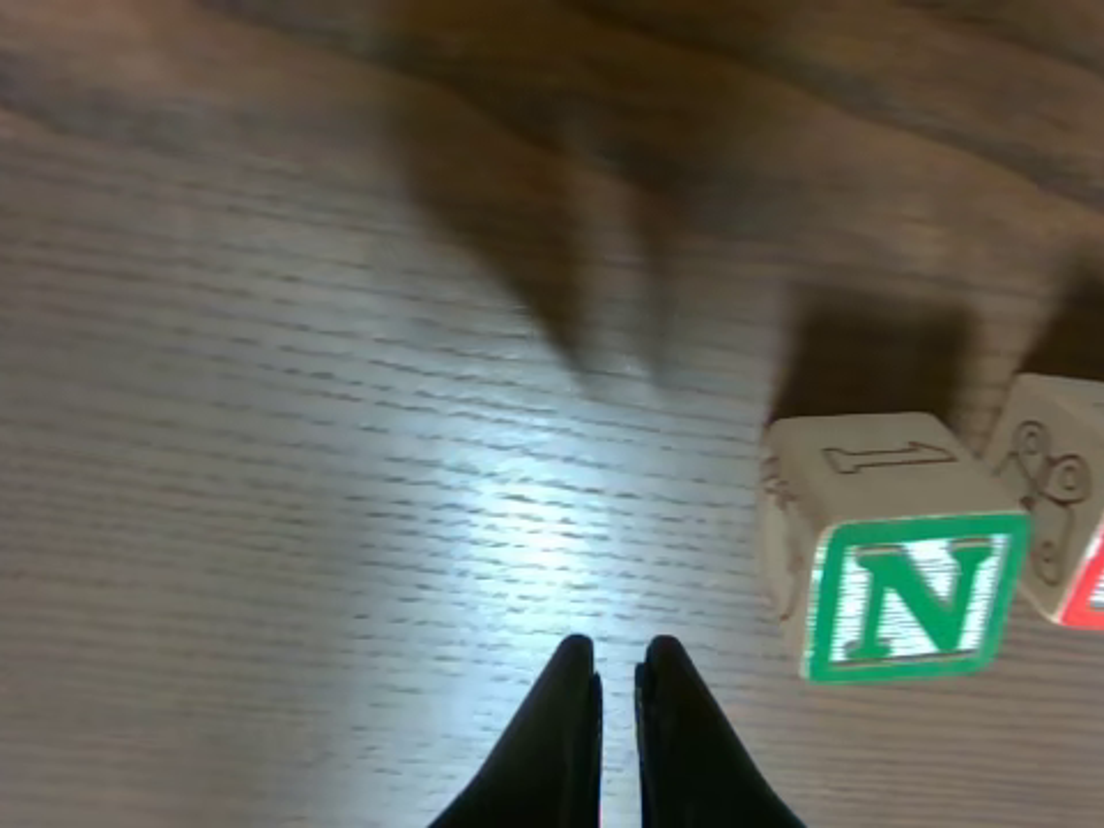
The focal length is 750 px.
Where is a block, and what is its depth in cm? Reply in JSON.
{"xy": [891, 518], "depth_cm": 10.0}
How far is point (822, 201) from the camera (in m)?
0.110
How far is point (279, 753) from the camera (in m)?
0.151
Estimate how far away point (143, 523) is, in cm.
12.5
